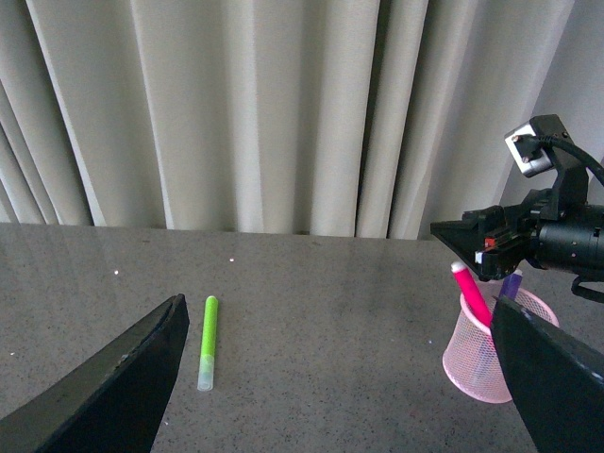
Which is farther out, the spot at pixel (349, 219) or the spot at pixel (179, 49)?
Answer: the spot at pixel (349, 219)
Which is farther out, the spot at pixel (231, 117) or the spot at pixel (271, 20)?
Answer: the spot at pixel (231, 117)
I want to know how far the spot at pixel (531, 43) is from the camera. A rough figure will do.
Answer: 20 in
Now find how far the spot at pixel (271, 20) is from the spot at pixel (71, 16). A rough figure will do.
Answer: 10 in
What depth does the camera see the spot at pixel (71, 16) at? A rough figure will do.
Answer: 19 in
Depth estimate for the spot at pixel (437, 97), please. A rough figure will do.
Answer: 21 in
